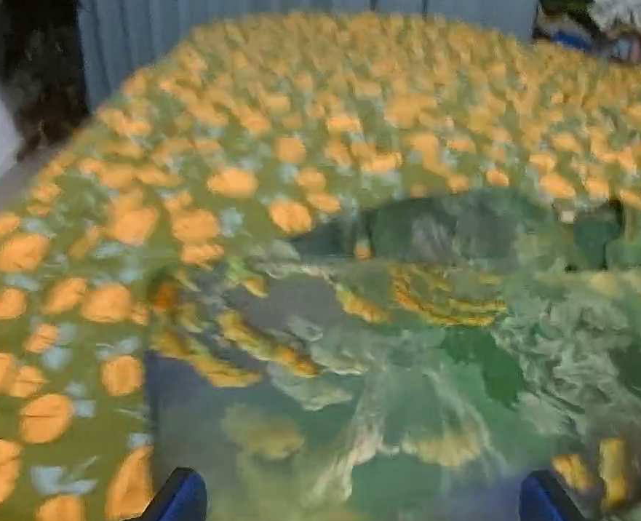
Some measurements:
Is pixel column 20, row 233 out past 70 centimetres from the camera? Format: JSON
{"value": false}
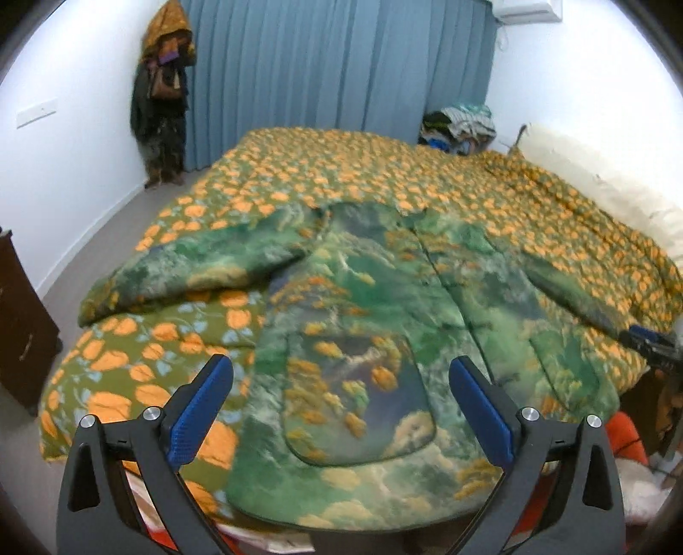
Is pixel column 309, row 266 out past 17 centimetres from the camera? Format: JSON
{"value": true}
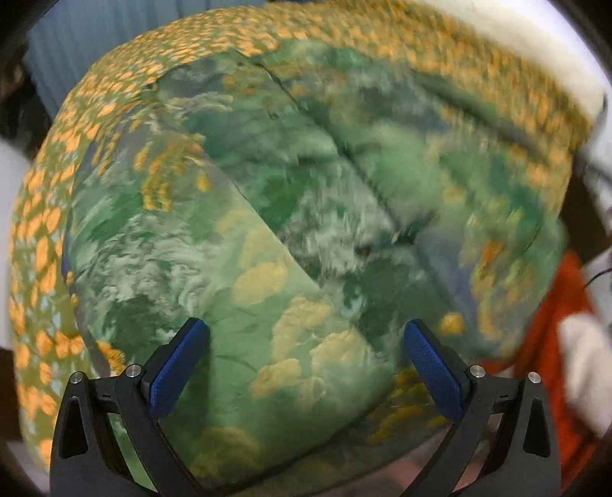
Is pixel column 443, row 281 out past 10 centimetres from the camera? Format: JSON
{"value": true}
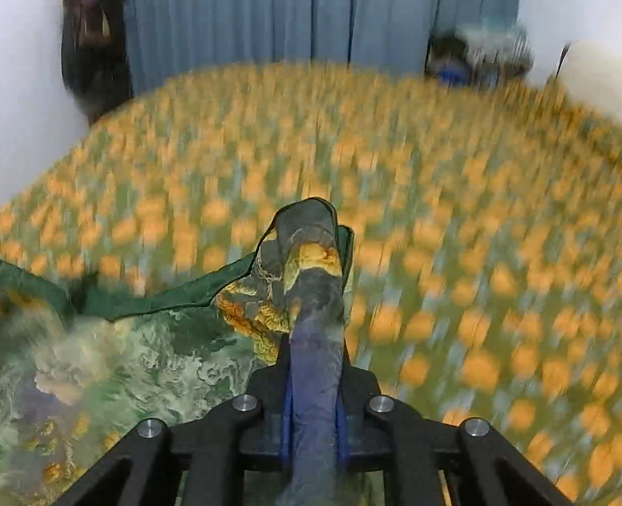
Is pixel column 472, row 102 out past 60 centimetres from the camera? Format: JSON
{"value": true}
